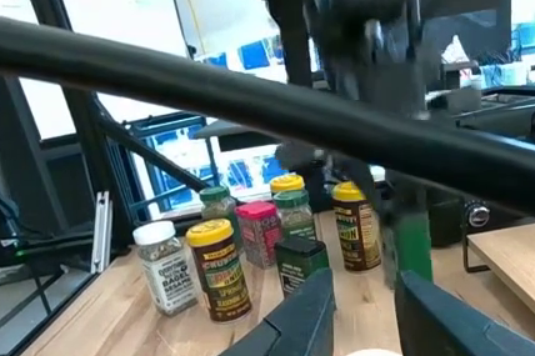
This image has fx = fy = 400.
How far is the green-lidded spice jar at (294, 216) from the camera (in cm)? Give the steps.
Actual size: about 4.1 cm
Endpoints: (280, 220), (312, 212)
Size in pixels = sqrt((312 - 280)^2 + (220 - 212)^2) = 33 px
Depth = focal length * actual size / size in pixels = 400 * 4.1 / 33 = 49.7 cm
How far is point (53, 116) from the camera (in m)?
2.25
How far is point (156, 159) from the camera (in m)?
0.72
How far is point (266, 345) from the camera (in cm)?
6.4
